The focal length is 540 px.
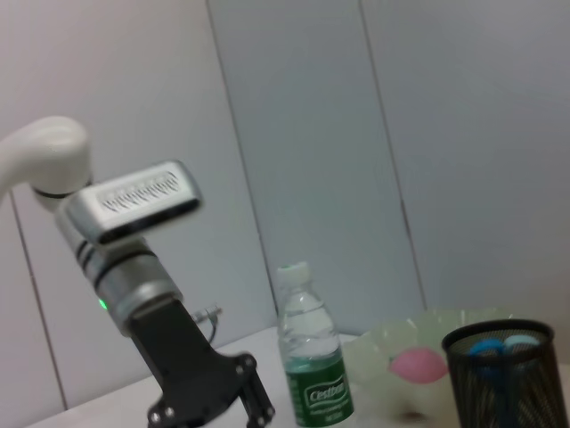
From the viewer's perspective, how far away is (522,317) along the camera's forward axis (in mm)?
620

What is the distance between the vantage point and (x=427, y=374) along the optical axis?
534 millimetres

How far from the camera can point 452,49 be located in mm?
615

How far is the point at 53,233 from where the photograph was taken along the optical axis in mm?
849

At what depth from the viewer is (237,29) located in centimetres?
94.9

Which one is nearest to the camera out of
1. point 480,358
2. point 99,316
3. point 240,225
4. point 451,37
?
point 480,358

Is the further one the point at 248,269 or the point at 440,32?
the point at 248,269

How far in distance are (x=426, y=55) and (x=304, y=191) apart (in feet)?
1.08

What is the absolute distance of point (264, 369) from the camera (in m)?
0.81

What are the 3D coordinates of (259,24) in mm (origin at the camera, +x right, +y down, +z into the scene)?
(-52, -315, 897)

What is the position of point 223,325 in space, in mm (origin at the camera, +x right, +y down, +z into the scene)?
(-124, 204, 1003)

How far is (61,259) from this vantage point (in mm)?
855

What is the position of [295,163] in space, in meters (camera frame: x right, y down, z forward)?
(0.007, -0.087, 0.906)

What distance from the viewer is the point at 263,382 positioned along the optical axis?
76.0 cm

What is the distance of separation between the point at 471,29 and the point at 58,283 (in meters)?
0.69

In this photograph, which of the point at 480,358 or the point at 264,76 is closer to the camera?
the point at 480,358

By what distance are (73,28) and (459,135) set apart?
2.093 ft

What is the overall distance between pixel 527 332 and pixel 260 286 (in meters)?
0.67

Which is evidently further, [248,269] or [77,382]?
[248,269]

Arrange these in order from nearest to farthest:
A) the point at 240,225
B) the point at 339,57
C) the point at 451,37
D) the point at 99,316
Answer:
1. the point at 451,37
2. the point at 339,57
3. the point at 99,316
4. the point at 240,225

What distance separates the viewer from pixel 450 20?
61.0 cm

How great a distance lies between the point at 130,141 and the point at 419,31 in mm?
516

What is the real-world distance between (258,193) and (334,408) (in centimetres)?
57.4
